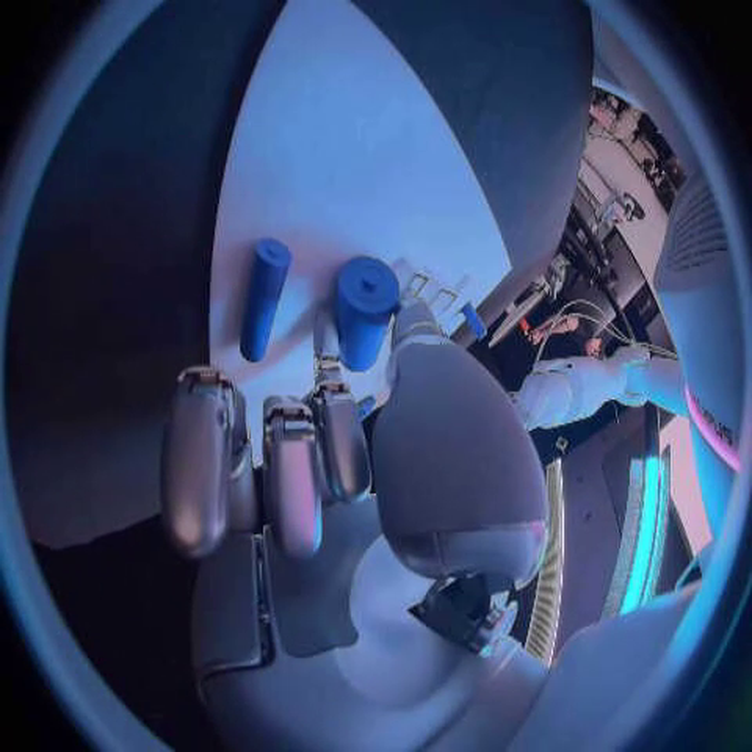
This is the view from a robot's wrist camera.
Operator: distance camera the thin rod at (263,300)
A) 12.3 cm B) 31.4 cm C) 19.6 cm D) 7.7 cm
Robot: D) 7.7 cm
